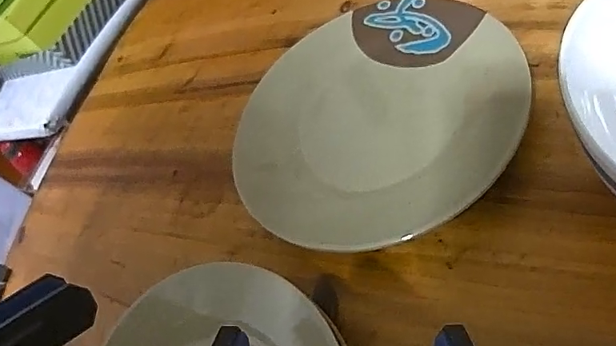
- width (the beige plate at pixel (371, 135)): 14.7cm
